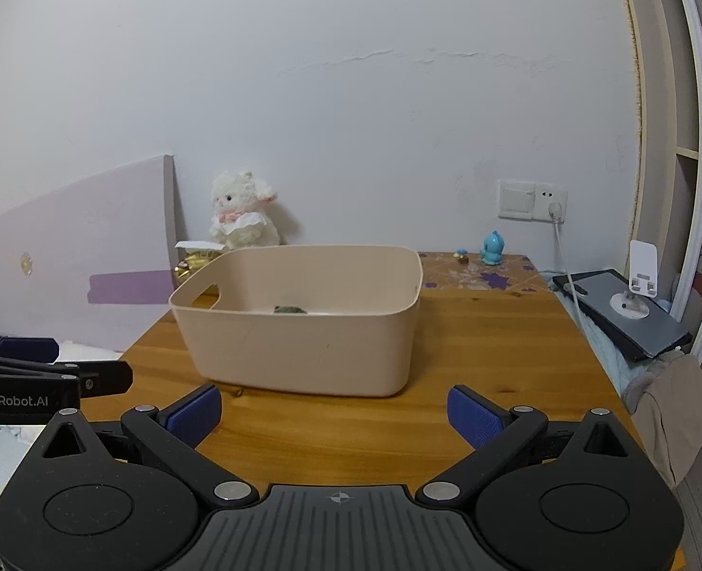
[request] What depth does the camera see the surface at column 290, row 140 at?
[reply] Close to 29.3 inches.
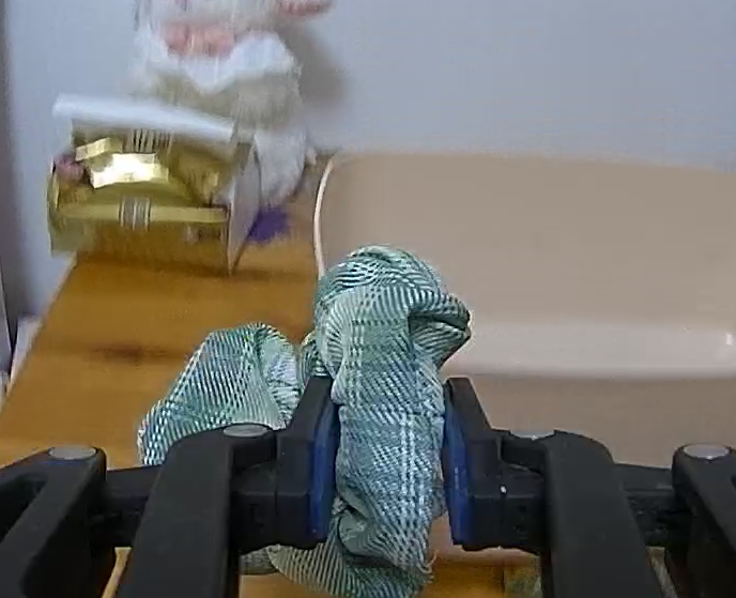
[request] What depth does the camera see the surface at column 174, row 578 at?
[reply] Close to 2.8 inches.
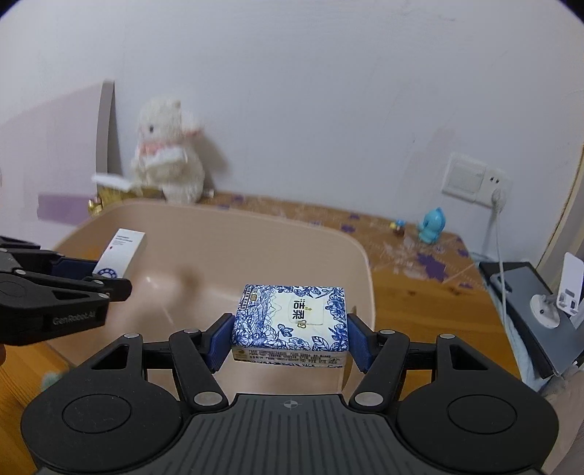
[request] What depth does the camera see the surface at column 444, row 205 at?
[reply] Close to 20.5 inches.
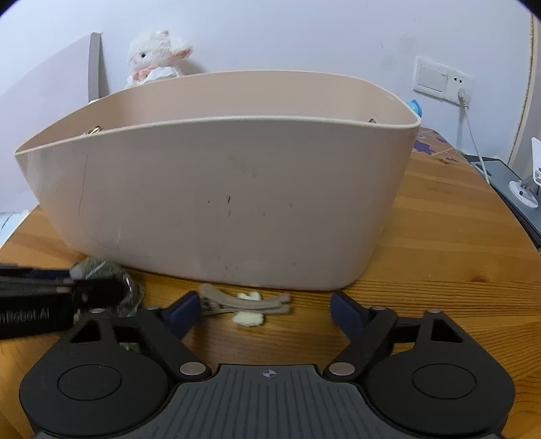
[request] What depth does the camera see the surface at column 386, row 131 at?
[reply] Close to 3.1 inches.
